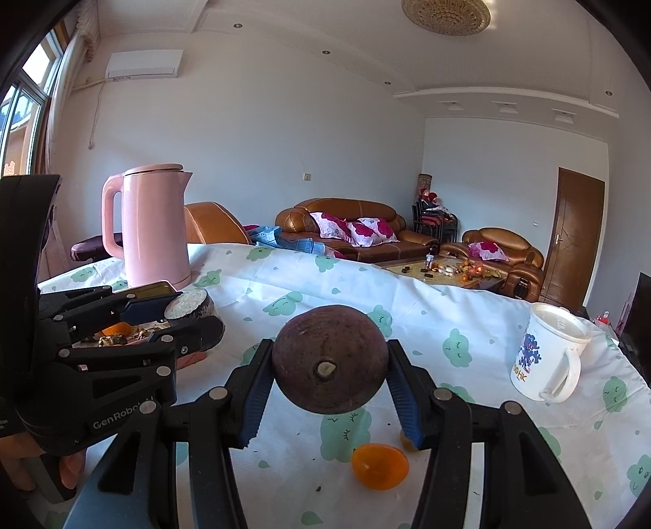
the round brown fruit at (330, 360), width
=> 0.05 m
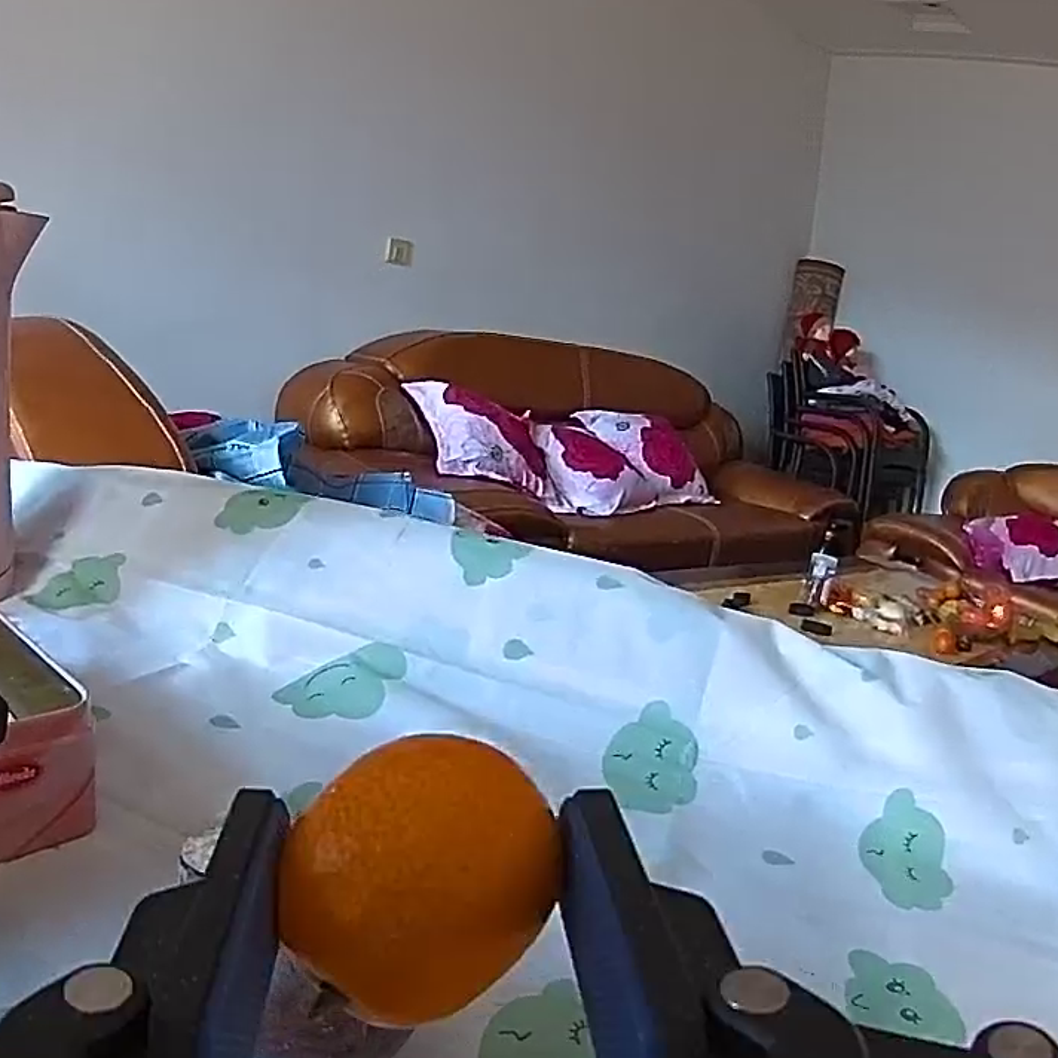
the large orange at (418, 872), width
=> 0.04 m
